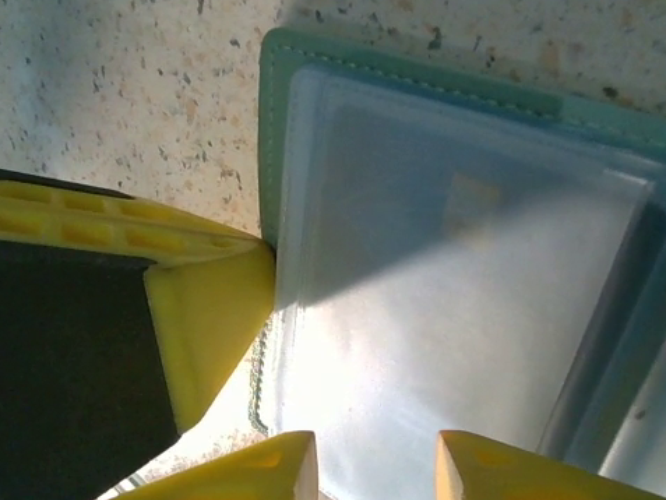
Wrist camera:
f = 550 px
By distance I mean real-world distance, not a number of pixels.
The spot at pixel (469, 386) and the spot at pixel (252, 10) are three inches apart.
The camera sees the spot at pixel (229, 28) at a depth of five inches.
The estimated depth of the spot at pixel (56, 355) from the camera is three inches.
When the spot at pixel (0, 486) and the spot at pixel (243, 347) are compared by distance to the camera, the closer is the spot at pixel (0, 486).
